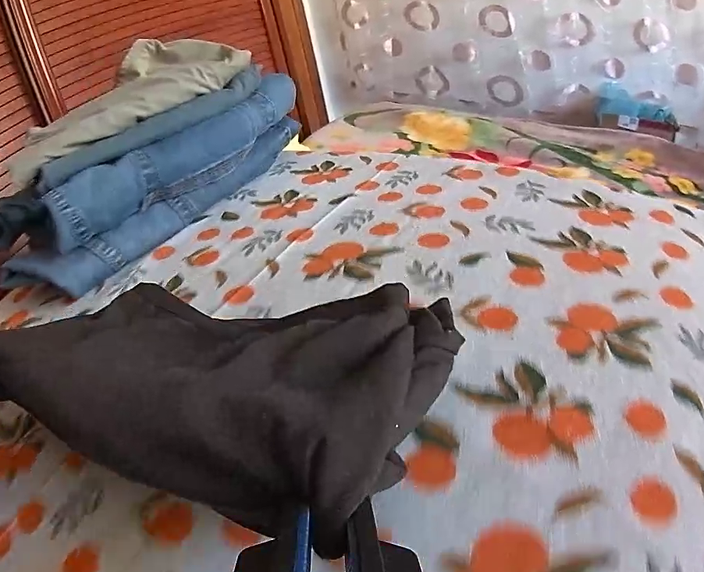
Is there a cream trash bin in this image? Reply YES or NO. NO
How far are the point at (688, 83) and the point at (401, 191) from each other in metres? ~1.799 m
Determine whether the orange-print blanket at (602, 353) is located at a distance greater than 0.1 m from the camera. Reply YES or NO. YES
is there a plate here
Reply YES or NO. NO
